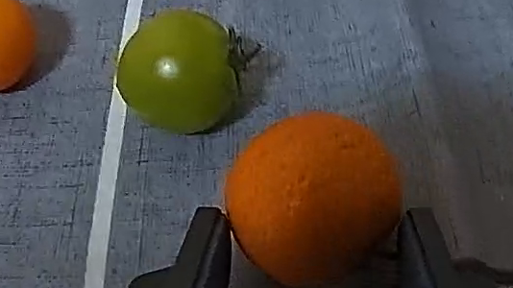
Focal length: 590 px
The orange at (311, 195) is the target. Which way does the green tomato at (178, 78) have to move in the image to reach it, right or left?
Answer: right
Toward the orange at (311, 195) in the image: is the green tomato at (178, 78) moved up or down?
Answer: down
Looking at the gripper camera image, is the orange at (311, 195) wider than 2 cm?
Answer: yes
